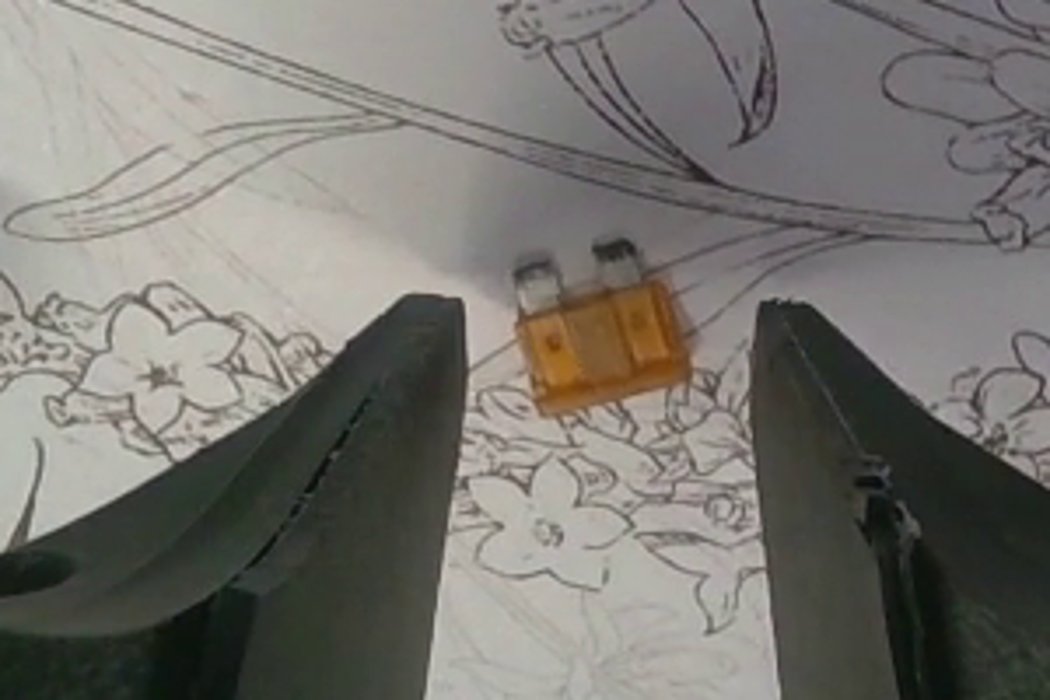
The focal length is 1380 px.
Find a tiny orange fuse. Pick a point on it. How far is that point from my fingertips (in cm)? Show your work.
Where the fingertips would meet: at (574, 328), depth ≈ 14.9 cm
Tiny orange fuse: at (603, 344), depth ≈ 16.1 cm
Forward = object depth - fingertip depth = 16.1 - 14.9 = 1.2 cm
Right of the fingertips ≈ 0.3 cm
Down from the fingertips ≈ 0.3 cm
Distance = sqrt(forward^2 + right^2 + down^2) = sqrt(1.2^2 + 0.3^2 + 0.3^2) = 1.3 cm
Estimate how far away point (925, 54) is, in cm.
15.0
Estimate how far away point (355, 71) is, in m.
0.149
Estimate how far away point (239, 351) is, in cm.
16.4
